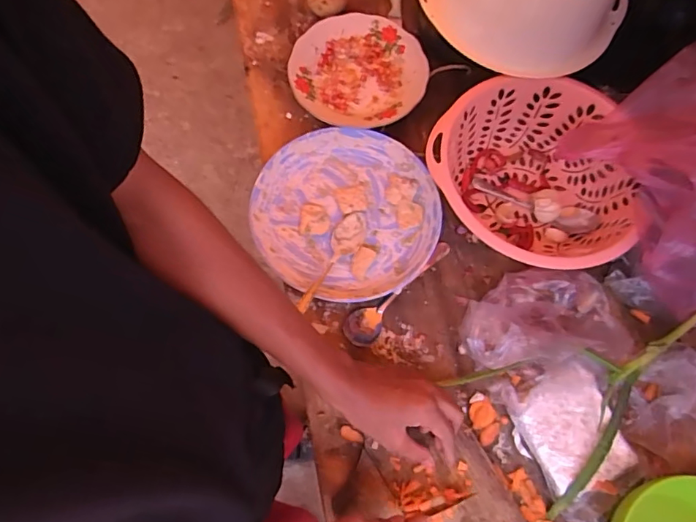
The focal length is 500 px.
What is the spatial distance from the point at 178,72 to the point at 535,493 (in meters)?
1.619

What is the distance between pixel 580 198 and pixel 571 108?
11.1 cm

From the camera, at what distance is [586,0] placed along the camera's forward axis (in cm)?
55.0

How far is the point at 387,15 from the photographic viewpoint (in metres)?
0.722

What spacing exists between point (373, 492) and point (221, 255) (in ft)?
0.986

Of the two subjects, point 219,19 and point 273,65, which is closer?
point 273,65

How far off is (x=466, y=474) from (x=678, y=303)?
11.29 inches

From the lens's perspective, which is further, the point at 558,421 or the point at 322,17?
the point at 322,17

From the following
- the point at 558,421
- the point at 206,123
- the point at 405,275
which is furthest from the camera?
the point at 206,123

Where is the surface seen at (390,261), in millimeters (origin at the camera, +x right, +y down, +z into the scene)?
(51, 0, 612)

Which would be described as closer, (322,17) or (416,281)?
(416,281)

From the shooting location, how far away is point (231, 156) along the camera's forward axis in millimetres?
1593

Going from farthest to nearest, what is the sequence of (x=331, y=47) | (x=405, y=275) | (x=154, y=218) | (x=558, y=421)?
(x=331, y=47) > (x=405, y=275) > (x=558, y=421) > (x=154, y=218)

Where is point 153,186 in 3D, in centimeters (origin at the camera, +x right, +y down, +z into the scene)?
(-13.0, -4.9, 33.5)

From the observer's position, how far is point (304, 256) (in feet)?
1.992

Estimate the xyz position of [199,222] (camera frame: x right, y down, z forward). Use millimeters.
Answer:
(-109, -28, 368)

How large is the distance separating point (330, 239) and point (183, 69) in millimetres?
1334

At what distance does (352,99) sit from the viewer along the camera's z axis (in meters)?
0.680

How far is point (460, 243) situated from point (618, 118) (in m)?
0.224

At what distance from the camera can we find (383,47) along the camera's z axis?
0.692m

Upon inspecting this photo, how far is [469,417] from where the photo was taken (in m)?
0.545

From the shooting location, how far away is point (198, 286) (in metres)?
0.381

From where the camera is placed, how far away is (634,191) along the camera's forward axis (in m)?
0.566
